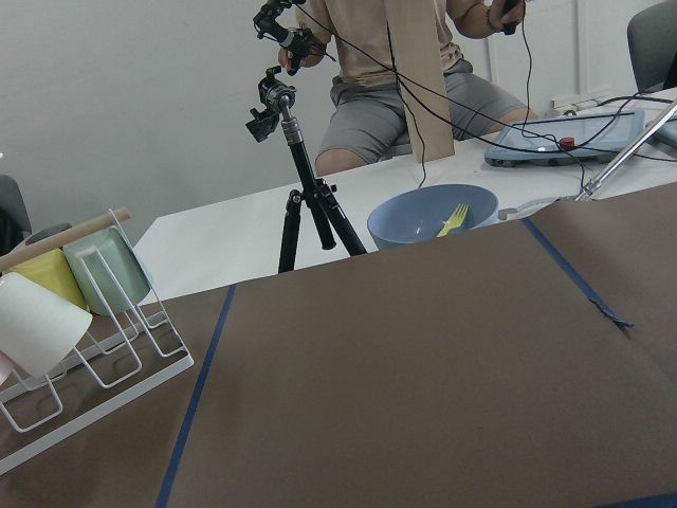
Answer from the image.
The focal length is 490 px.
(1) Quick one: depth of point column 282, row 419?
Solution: Roughly 44 cm from the viewpoint.
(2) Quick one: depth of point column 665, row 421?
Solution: Roughly 34 cm from the viewpoint.
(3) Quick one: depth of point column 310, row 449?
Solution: Roughly 40 cm from the viewpoint.
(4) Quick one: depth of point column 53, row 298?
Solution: Roughly 47 cm from the viewpoint.
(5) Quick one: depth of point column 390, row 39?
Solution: Roughly 109 cm from the viewpoint.
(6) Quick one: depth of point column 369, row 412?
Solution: Roughly 42 cm from the viewpoint.
